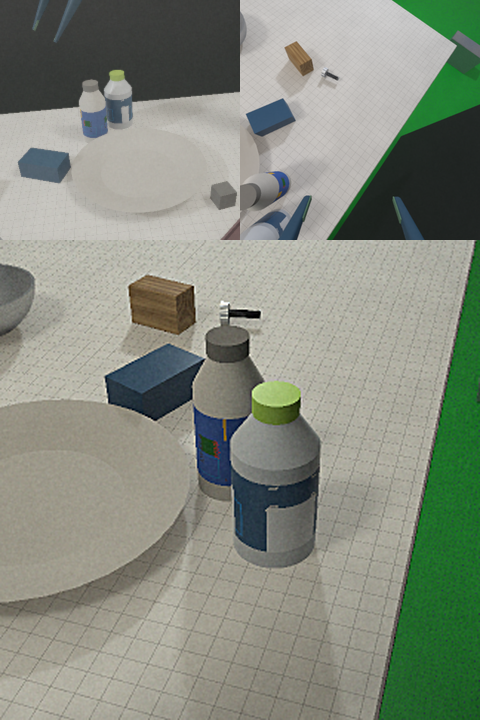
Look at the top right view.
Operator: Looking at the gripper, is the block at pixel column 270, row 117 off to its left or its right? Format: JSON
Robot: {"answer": "left"}
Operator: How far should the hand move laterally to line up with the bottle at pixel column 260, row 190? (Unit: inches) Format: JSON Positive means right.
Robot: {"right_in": -4.9}
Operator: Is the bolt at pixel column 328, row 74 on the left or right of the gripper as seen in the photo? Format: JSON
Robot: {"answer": "left"}
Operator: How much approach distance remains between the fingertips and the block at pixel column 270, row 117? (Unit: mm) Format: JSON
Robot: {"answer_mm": 184}
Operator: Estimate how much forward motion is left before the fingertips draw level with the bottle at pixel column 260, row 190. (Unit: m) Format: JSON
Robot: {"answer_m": 0.053}
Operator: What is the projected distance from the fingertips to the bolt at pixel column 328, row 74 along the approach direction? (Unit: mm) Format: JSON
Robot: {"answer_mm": 279}
